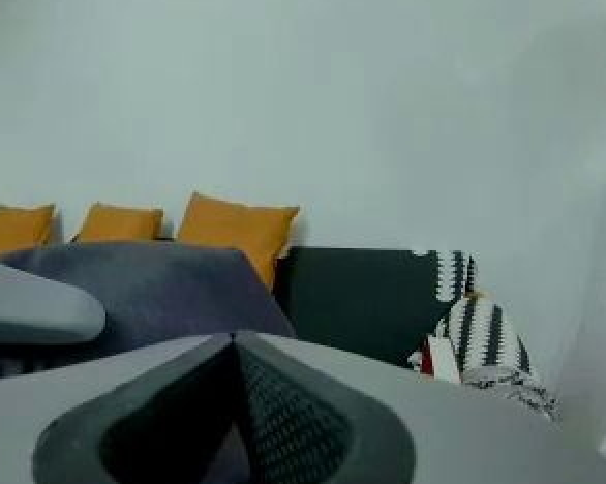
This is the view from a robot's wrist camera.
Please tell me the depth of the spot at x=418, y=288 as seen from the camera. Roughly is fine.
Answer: 0.87 metres
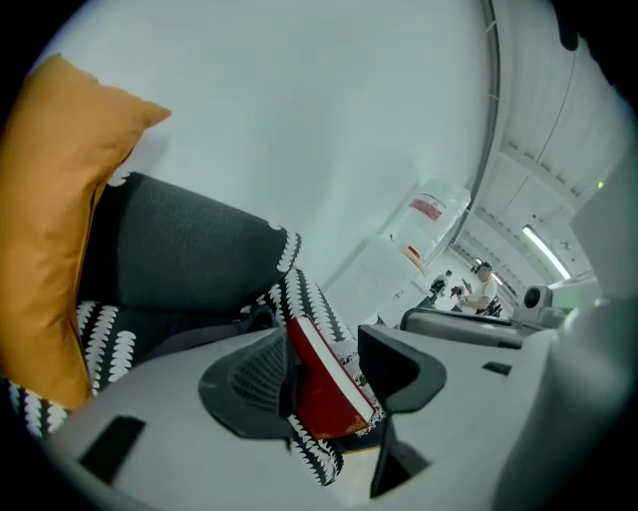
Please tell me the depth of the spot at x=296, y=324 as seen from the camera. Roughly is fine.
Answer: 0.33 metres
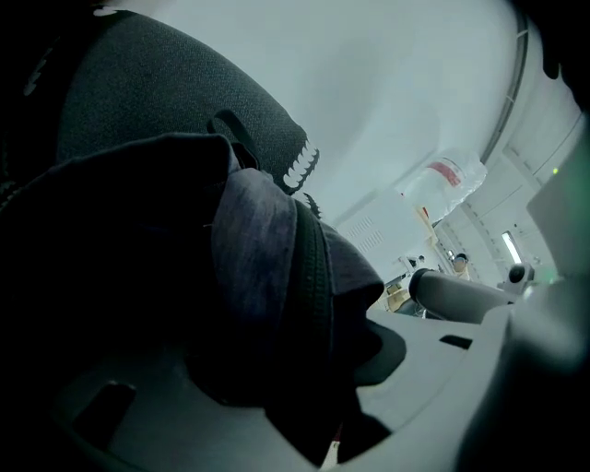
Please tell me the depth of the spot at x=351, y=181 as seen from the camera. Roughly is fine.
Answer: 0.51 metres
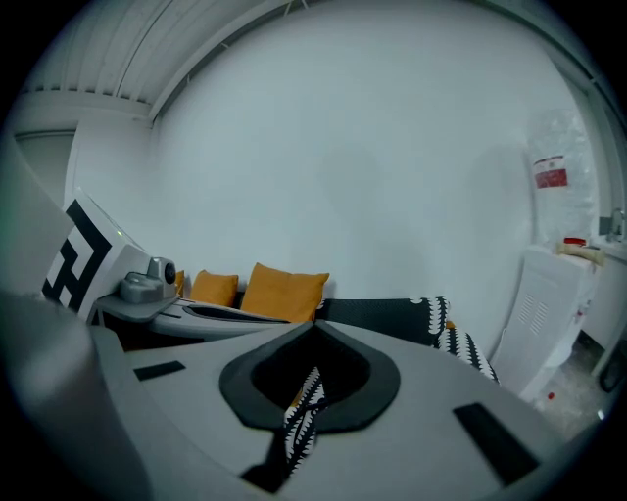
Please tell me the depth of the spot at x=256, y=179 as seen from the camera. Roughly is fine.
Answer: 0.67 metres
